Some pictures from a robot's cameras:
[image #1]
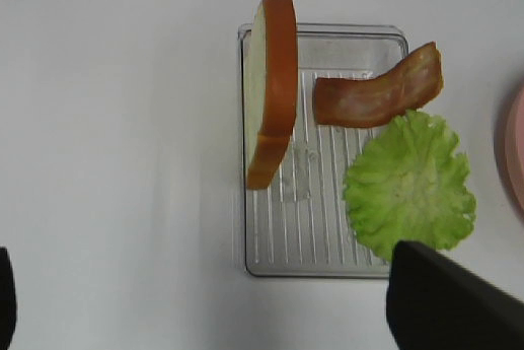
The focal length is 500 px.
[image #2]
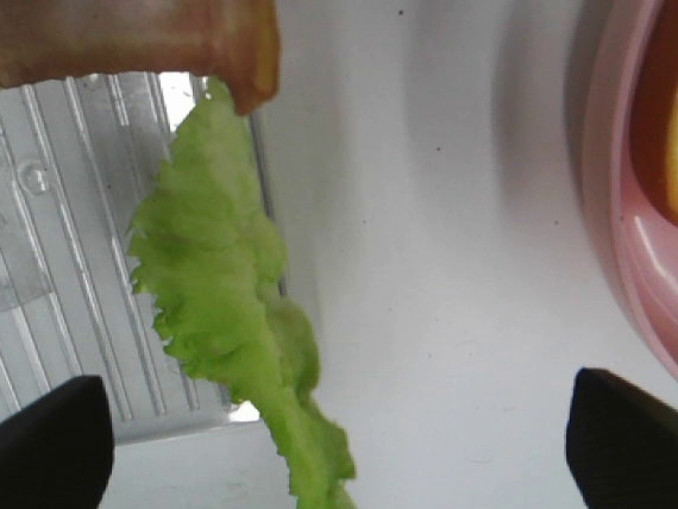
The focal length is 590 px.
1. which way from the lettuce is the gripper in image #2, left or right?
Right.
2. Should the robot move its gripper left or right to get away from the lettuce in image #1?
Left.
